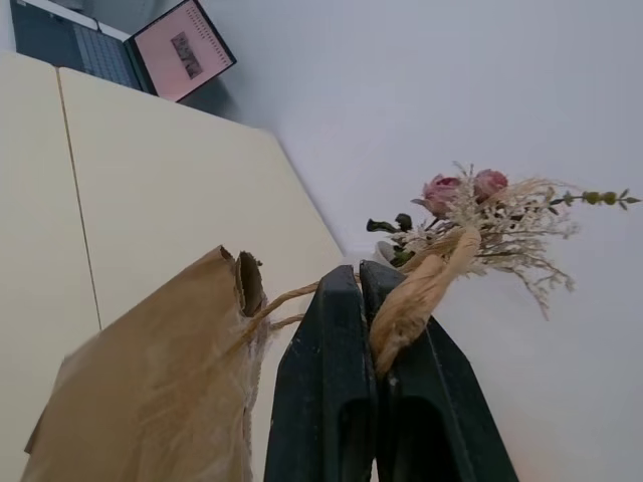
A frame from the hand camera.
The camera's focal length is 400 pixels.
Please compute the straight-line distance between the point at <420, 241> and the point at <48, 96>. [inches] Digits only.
19.7
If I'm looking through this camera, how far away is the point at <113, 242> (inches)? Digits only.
16.1
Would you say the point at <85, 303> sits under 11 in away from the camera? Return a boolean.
False
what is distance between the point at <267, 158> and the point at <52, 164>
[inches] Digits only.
16.4
